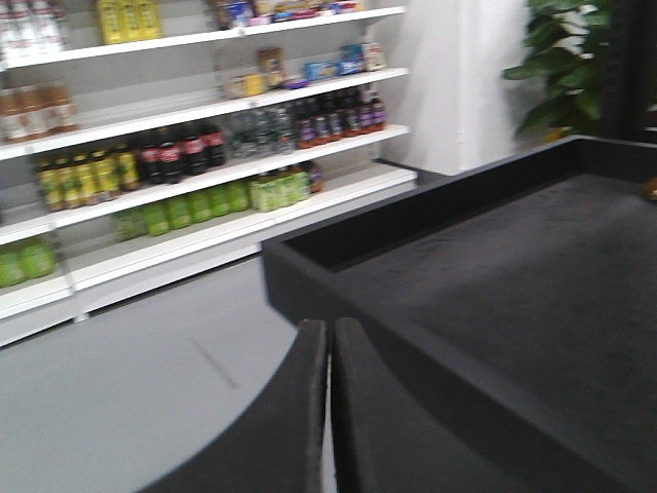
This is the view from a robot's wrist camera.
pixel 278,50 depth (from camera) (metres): 2.50
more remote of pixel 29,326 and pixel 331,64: pixel 331,64
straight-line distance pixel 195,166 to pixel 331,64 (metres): 0.92
